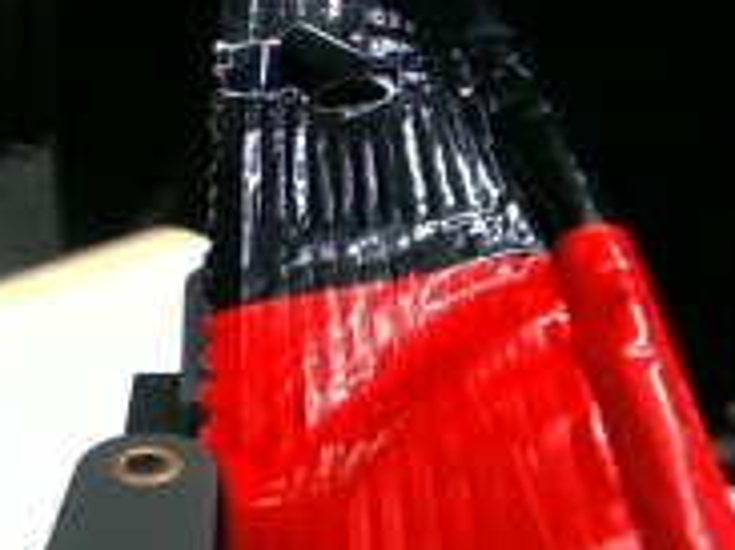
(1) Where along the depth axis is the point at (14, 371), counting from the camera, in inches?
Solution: 17.5 in
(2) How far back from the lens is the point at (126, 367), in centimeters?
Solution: 47.1 cm
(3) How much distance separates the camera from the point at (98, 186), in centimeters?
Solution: 159.0 cm
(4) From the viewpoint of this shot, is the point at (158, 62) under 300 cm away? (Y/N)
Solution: Y
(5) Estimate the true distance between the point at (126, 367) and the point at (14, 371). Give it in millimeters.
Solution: 61 mm
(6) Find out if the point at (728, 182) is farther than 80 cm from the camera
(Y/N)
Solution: Y
